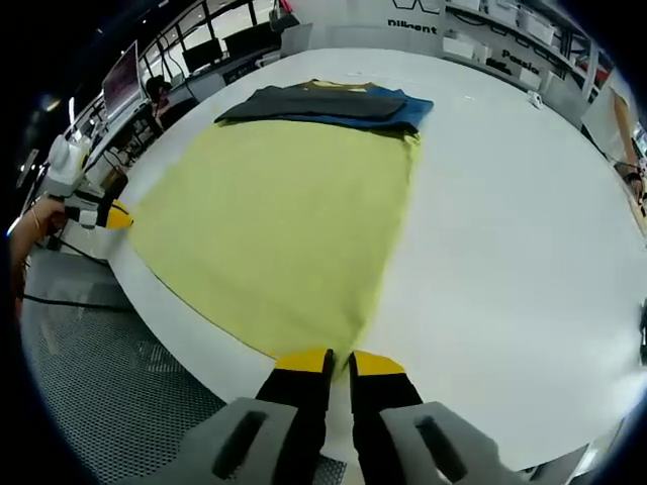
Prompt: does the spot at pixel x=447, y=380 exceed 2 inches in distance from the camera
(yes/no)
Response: Yes.

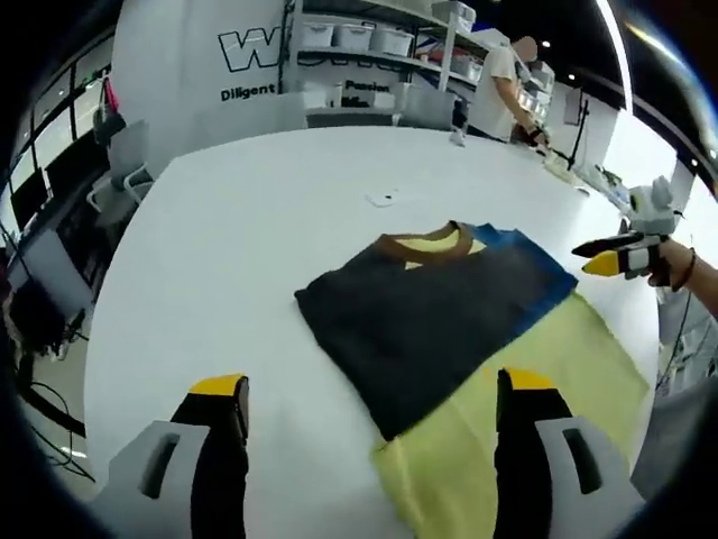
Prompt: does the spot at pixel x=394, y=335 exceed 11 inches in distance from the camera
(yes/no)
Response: No.

